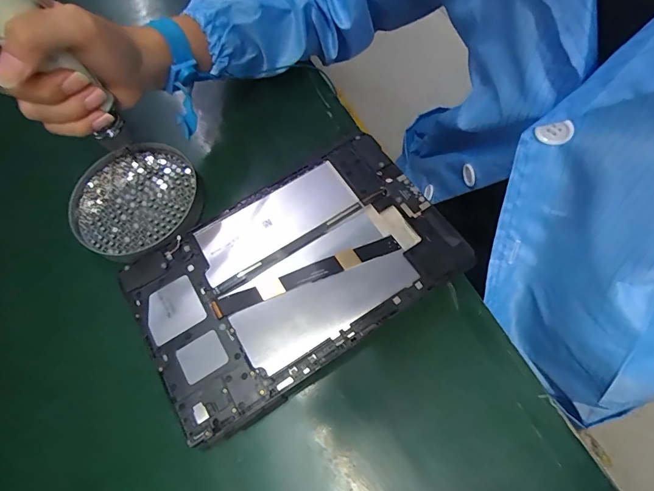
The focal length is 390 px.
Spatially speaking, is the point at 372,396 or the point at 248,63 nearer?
the point at 372,396

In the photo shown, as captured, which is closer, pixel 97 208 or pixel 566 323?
pixel 566 323

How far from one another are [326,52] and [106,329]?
0.34 m

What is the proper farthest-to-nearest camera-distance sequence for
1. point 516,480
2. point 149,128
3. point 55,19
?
point 149,128 > point 516,480 > point 55,19

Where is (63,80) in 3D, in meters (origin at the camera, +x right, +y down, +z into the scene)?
(-0.166, -0.104, 0.249)

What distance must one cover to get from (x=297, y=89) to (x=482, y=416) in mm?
350

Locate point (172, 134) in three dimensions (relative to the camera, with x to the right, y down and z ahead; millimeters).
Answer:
(-191, -137, 486)

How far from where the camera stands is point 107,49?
10.18 inches

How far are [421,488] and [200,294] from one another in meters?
0.21

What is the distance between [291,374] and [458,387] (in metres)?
0.12

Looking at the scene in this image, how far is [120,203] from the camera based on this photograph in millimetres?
361

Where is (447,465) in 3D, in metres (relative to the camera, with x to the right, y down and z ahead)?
(0.084, 0.153, 0.274)

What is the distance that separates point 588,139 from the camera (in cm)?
21.7

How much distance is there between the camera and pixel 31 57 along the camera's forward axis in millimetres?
225

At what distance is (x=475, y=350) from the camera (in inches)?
11.82

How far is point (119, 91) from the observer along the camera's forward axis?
0.29m

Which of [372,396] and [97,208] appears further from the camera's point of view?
[97,208]

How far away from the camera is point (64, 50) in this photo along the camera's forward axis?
24.6cm

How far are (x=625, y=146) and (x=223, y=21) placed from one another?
31.1 centimetres

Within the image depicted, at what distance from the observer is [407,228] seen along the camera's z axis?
1.026 ft

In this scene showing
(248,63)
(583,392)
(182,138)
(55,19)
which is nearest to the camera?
(55,19)

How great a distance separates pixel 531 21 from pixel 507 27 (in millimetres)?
25

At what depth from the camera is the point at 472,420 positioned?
28.4 centimetres
